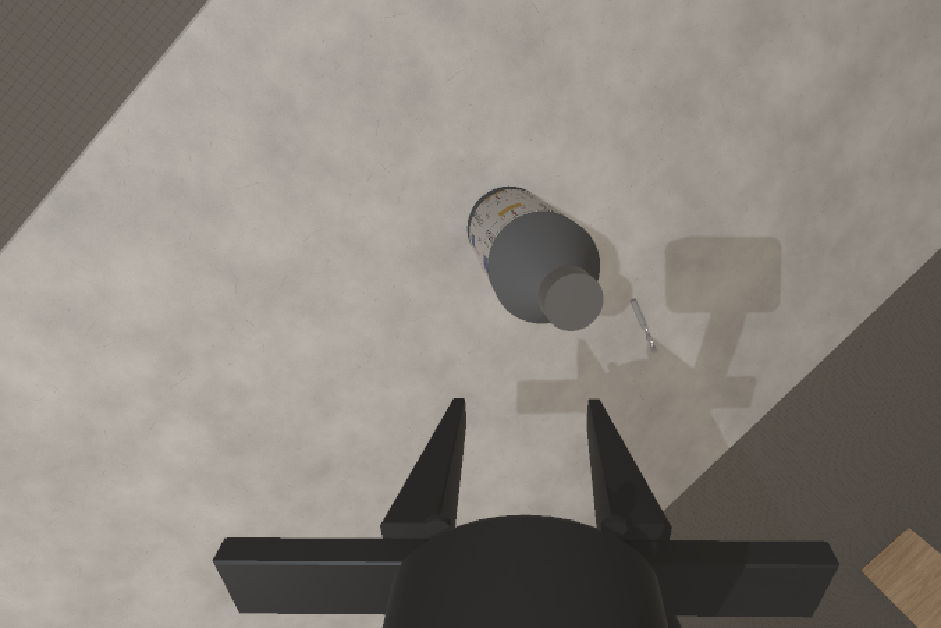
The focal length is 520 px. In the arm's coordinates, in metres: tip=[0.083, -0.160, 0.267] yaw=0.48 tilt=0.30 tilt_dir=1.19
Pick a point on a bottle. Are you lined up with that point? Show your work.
Bottle: at (536, 259)
Where the gripper would land: (450, 227)
Gap right in the image ~ 0.032 m
Gap up in the image ~ 0.012 m (as if seen from straight overhead; perspective puts the point's pixel below the landing spot)
Image right, in the arm's axes = (cos(yaw), sin(yaw)) = (cos(0.48), sin(0.48)) = (0.887, 0.462)
Image up, in the arm's axes = (-sin(yaw), cos(yaw)) = (-0.462, 0.887)
Move = gap right * image right + gap up * image up = 0.032 * (0.887, 0.462) + 0.012 * (-0.462, 0.887) = (0.023, 0.025) m
New position = tip + move = (0.083, -0.160) + (0.023, 0.025) = (0.106, -0.135) m
Length of the move = sqrt(0.023**2 + 0.025**2) = 0.034 m
Lined up (within 0.02 m)? 0.034 >= 0.02, so no
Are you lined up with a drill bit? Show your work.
Drill bit: at (643, 323)
Where the gripper would land: (450, 227)
Gap right in the image ~ 0.163 m
Gap up in the image ~ -0.092 m
Image right, in the arm's axes = (cos(yaw), sin(yaw)) = (cos(0.48), sin(0.48)) = (0.887, 0.462)
Image up, in the arm's axes = (-sin(yaw), cos(yaw)) = (-0.462, 0.887)
Move = gap right * image right + gap up * image up = 0.163 * (0.887, 0.462) + (-0.092) * (-0.462, 0.887) = (0.187, -0.006) m
New position = tip + move = (0.083, -0.160) + (0.187, -0.006) = (0.270, -0.166) m
Length of the move = sqrt(0.187**2 + (-0.006)**2) = 0.187 m
Lined up (within 0.02 m)? 0.187 >= 0.02, so no
